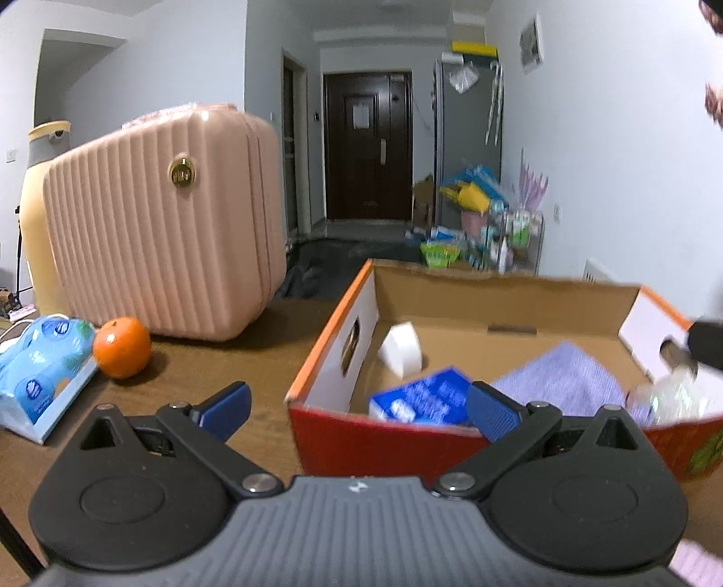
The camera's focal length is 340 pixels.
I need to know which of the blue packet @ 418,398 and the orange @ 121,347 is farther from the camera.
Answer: the orange
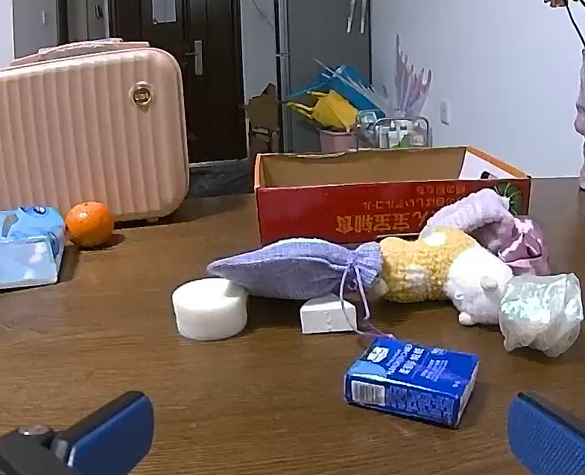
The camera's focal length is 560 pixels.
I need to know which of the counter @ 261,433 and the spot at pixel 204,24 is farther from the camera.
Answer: the spot at pixel 204,24
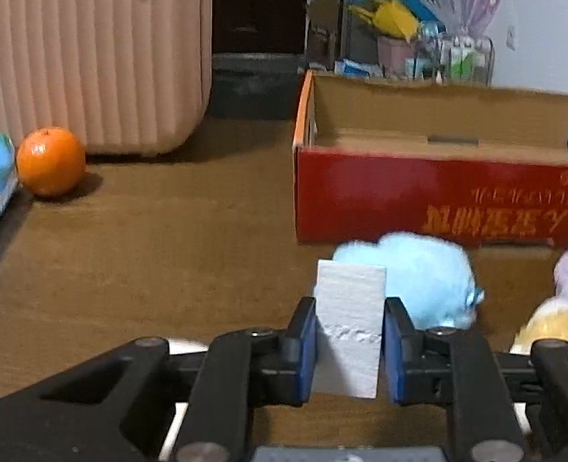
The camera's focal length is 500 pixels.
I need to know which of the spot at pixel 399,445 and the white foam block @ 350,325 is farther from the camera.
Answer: the spot at pixel 399,445
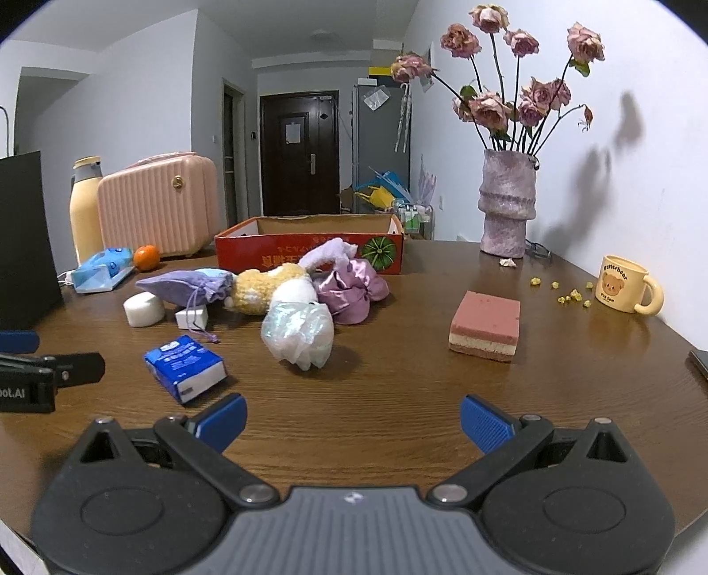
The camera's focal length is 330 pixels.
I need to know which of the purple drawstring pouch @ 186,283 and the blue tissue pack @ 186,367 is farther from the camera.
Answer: the purple drawstring pouch
